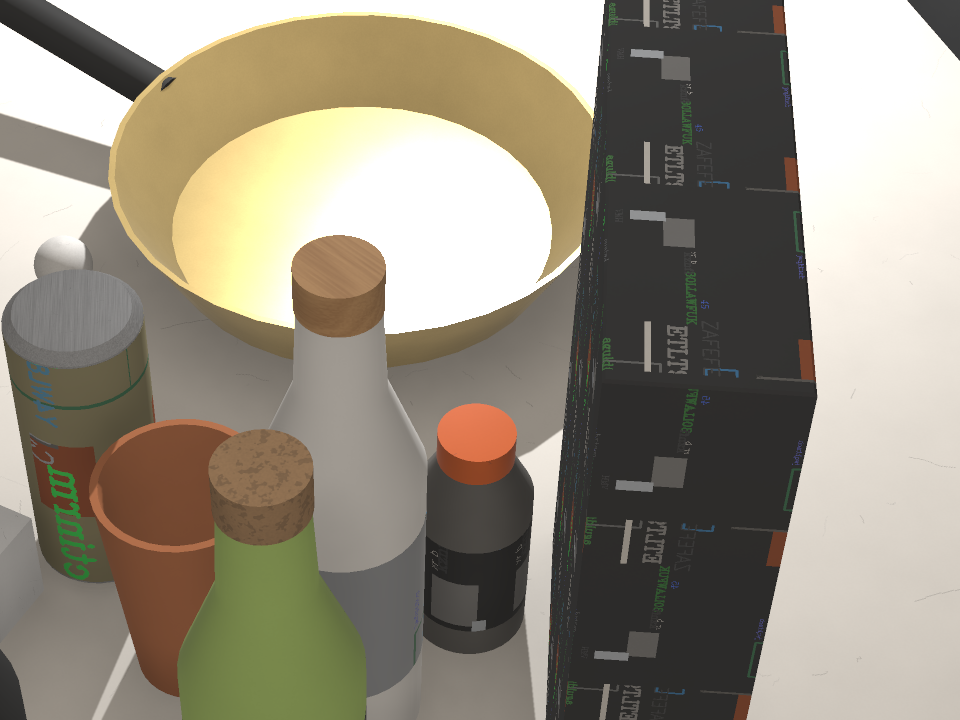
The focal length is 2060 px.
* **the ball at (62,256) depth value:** 0.95 m.
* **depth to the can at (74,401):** 0.77 m.
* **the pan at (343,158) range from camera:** 1.05 m.
